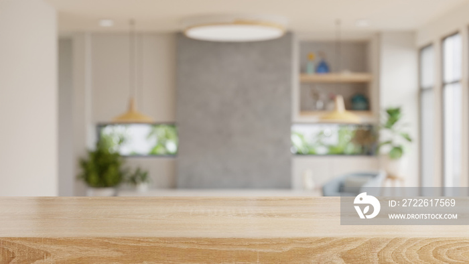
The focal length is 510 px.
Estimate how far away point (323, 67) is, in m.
7.598
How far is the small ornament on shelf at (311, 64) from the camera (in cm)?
761.7
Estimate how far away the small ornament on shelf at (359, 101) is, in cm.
768.4
